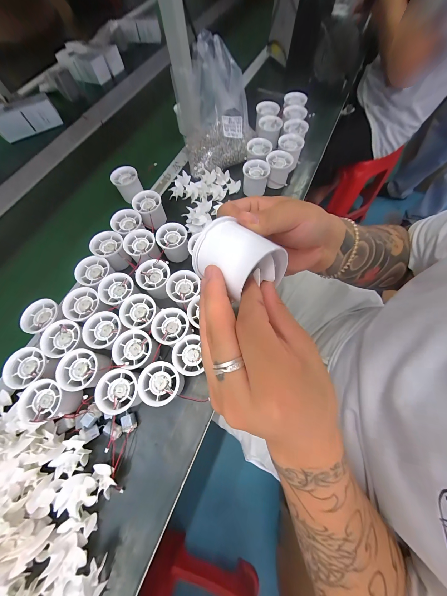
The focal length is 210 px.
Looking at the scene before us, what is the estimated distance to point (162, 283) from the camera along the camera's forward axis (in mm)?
351

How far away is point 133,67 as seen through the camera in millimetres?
864

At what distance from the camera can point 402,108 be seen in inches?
29.34

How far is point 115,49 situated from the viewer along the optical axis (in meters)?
0.677

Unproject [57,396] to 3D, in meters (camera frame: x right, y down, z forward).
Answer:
(-0.231, 0.138, 0.286)

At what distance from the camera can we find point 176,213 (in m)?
0.445

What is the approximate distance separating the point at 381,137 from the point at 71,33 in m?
1.535

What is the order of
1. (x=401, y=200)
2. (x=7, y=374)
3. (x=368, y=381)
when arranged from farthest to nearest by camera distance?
(x=401, y=200)
(x=7, y=374)
(x=368, y=381)

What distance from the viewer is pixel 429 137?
1.079 meters

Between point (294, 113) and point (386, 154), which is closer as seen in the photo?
point (294, 113)

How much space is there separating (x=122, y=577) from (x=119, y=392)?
0.212 metres

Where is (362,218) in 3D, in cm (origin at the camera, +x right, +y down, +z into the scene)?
(89.3, -50.8, 131.7)

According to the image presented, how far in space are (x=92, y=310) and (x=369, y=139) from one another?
107.6cm

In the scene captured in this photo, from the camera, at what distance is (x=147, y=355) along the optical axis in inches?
11.96

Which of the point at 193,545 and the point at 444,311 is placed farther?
the point at 193,545

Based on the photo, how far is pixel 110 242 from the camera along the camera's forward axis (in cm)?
37.8

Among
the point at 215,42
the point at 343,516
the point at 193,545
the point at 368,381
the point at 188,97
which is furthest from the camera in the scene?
the point at 193,545

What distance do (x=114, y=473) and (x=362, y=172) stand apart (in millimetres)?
1385

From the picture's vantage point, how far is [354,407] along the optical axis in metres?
0.259

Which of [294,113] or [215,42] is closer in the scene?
[215,42]

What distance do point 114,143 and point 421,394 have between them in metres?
0.939

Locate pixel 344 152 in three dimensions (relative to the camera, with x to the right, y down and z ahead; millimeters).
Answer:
(473, -564, 799)

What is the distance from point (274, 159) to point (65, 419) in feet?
2.001
